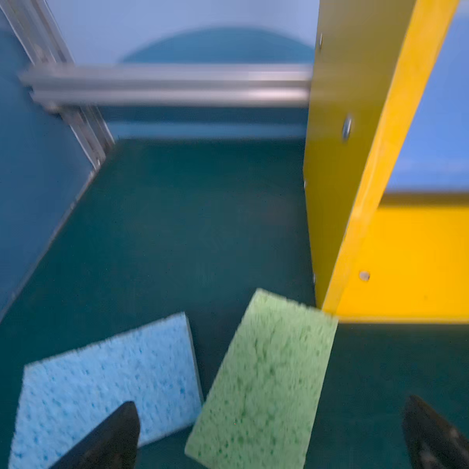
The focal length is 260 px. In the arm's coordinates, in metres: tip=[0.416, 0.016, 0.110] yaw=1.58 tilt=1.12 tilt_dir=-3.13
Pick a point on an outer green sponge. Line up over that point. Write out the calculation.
Outer green sponge: pixel (254, 424)
Spot straight below the gripper: (266, 437)
Offset right in the image ~ -0.007 m
Offset up in the image ~ 0.007 m
Image right, in the arm's axes = (cos(yaw), sin(yaw)) = (cos(1.58), sin(1.58)) = (-0.009, 1.000)
Image up, in the arm's axes = (-sin(yaw), cos(yaw)) = (-1.000, -0.009)
Move = offset right * image right + offset up * image up = -0.007 * (-0.009, 1.000) + 0.007 * (-1.000, -0.009) = (-0.007, -0.007) m
New position = tip + move = (0.416, 0.016) + (-0.007, -0.007) = (0.409, 0.009) m
Length of the move = sqrt((-0.007)**2 + (-0.007)**2) = 0.010 m
Lined up already (within 0.02 m)? 0.010 < 0.02, so yes
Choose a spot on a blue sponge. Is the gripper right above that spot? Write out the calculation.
Blue sponge: pixel (139, 367)
Spot straight below the gripper: (266, 437)
Offset right in the image ~ -0.094 m
Offset up in the image ~ 0.043 m
Image right, in the arm's axes = (cos(yaw), sin(yaw)) = (cos(1.58), sin(1.58)) = (-0.009, 1.000)
Image up, in the arm's axes = (-sin(yaw), cos(yaw)) = (-1.000, -0.009)
Move = offset right * image right + offset up * image up = -0.094 * (-0.009, 1.000) + 0.043 * (-1.000, -0.009) = (-0.042, -0.094) m
New position = tip + move = (0.416, 0.016) + (-0.042, -0.094) = (0.374, -0.078) m
Length of the move = sqrt((-0.042)**2 + (-0.094)**2) = 0.103 m
Lined up (within 0.02 m)? 0.103 >= 0.02, so no
